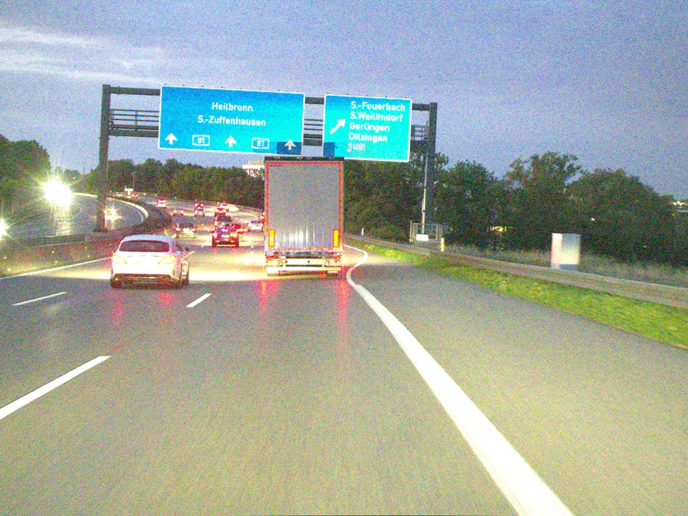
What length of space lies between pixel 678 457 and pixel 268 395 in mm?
4895

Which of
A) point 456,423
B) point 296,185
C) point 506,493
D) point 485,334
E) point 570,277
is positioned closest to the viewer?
point 506,493

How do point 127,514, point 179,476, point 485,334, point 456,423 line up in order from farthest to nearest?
point 485,334
point 456,423
point 179,476
point 127,514

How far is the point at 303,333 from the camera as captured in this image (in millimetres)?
22649

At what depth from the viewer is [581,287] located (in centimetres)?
3253

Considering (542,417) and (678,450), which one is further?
(542,417)

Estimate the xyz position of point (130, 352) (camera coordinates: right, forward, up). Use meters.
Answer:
(-2.73, 18.84, -1.20)

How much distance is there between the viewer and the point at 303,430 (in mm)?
11547

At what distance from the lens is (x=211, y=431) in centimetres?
1149

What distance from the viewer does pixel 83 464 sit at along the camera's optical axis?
9.94 meters

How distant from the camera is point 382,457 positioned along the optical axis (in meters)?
10.2

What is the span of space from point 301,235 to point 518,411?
3355cm

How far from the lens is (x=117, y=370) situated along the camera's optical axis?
16523 millimetres

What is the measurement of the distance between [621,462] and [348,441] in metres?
2.05

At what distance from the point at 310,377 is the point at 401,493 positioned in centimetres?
690

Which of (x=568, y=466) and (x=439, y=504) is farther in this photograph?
(x=568, y=466)

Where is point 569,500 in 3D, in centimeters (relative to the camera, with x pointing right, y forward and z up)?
(131, 851, -139)

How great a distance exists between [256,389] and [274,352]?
175 inches

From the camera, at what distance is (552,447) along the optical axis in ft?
35.0

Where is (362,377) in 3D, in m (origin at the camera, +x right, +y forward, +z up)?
(0.20, 15.65, -1.26)

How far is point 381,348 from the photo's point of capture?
1960 centimetres

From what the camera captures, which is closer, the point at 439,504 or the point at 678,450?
the point at 439,504

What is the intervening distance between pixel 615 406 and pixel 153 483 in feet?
17.9
